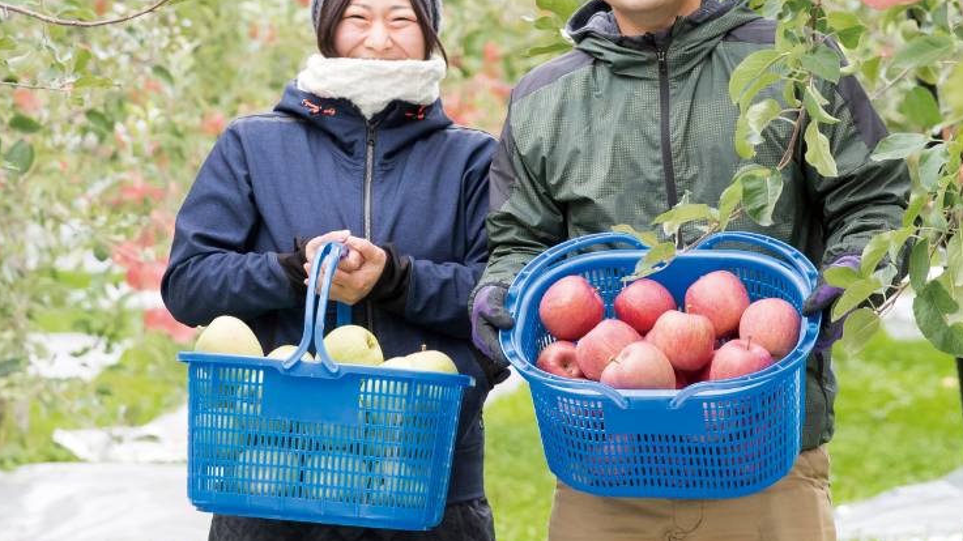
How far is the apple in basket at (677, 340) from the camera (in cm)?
189.4
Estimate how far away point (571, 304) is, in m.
1.971
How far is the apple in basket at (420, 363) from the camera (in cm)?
205.3
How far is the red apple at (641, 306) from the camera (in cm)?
198.4
